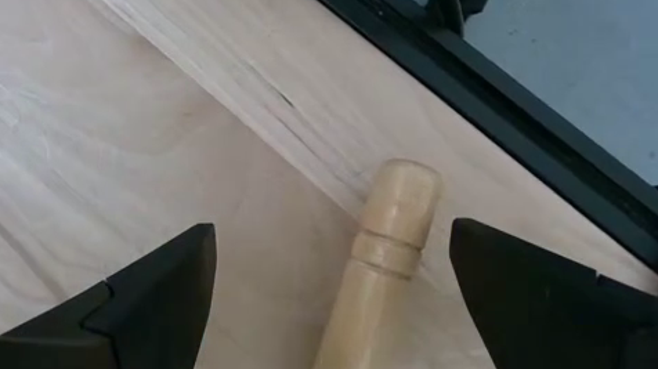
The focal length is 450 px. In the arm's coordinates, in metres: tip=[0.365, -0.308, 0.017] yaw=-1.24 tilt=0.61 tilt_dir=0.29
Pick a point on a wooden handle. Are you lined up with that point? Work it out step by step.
Wooden handle: at (376, 266)
Where the gripper would land if it went straight down: (325, 239)
Error right in the image ≈ 0.013 m
Error up in the image ≈ -0.006 m
Image right, in the arm's axes = (cos(yaw), sin(yaw)) = (cos(-1.24), sin(-1.24)) = (0.325, -0.946)
Image up, in the arm's axes = (-sin(yaw), cos(yaw)) = (0.946, 0.325)
Move = error right × image right + error up × image up = 0.013 × (0.325, -0.946) + (-0.006) × (0.946, 0.325) = (-0.001, -0.014) m
Target = tip + move = (0.365, -0.308) + (-0.001, -0.014) = (0.364, -0.322) m
Length of the move = √((-0.001)² + (-0.014)²) = 0.014 m
Lined up (within 0.02 m)? 0.014 < 0.02, so yes
